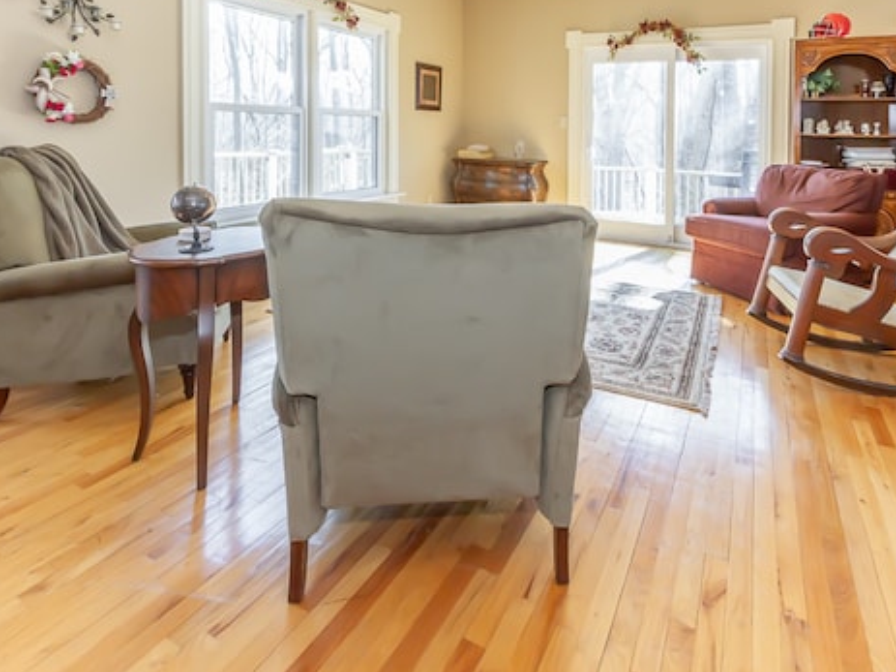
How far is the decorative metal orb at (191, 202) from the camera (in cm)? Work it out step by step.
Edge pixels: (170, 204), (216, 204)
Actual size ≈ 15.2 cm
Size in pixels = 216 − 170 = 46 px
Focal length ≈ 660 px
Depth = focal length × actual size / size in pixels = 660 × 15.2 / 46 = 218.1 cm
